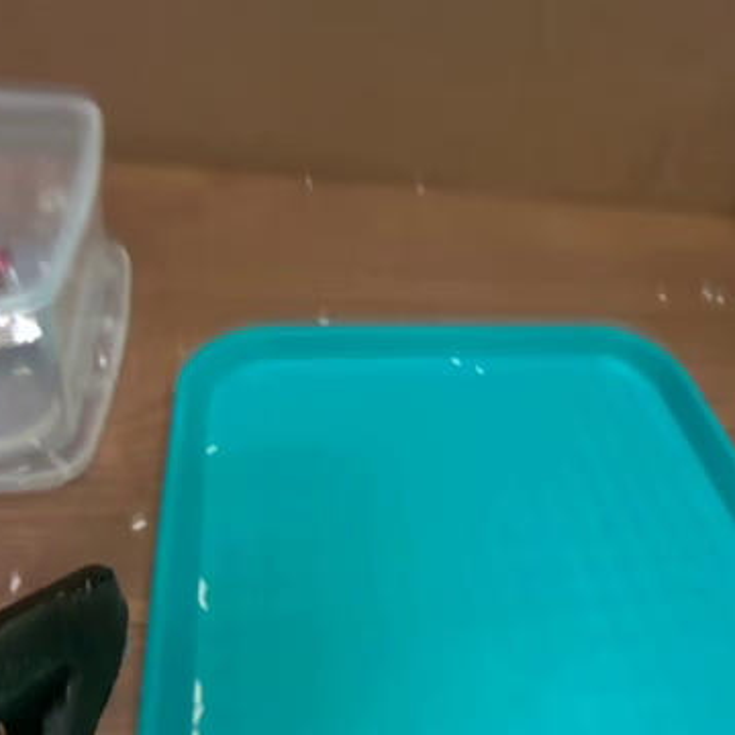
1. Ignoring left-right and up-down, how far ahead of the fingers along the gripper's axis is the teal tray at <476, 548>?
About 0.177 m along the axis.
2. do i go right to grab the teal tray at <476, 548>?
Yep.
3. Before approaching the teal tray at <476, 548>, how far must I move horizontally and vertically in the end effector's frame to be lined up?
You'd move 0.015 m to the right and 0.145 m down.
